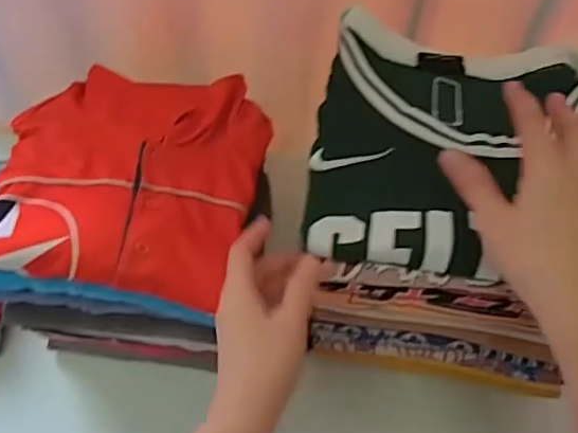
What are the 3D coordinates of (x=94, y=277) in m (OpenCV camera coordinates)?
(-0.142, 0.045, 0.434)

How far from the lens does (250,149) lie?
53.7 cm

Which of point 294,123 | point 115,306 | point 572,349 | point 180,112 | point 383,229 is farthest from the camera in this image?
point 294,123

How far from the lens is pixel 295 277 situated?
1.256 feet

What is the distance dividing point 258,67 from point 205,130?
0.131 m

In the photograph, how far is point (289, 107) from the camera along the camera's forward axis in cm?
63.8

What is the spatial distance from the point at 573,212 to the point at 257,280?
19.0 cm

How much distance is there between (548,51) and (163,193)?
349 mm

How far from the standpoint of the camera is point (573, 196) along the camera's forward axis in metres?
0.340

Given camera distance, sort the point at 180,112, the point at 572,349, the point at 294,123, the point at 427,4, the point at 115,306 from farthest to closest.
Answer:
the point at 294,123, the point at 427,4, the point at 180,112, the point at 115,306, the point at 572,349

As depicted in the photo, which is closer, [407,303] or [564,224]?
[564,224]

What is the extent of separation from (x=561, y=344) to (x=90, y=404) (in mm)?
462

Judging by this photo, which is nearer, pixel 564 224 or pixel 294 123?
pixel 564 224

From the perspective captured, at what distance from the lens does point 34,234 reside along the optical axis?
0.431 m

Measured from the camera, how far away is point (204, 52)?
2.052 feet

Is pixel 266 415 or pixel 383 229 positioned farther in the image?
pixel 383 229

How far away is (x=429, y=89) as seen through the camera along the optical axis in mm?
503

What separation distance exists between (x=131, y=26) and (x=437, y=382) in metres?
0.456

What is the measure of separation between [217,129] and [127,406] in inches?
11.76

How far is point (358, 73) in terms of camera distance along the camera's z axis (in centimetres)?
50.6

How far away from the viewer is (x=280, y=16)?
22.94 inches

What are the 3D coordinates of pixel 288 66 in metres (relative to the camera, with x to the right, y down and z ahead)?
(-0.001, -0.156, 0.621)

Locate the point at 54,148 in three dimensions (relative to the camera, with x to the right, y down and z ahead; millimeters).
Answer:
(-200, -57, 494)
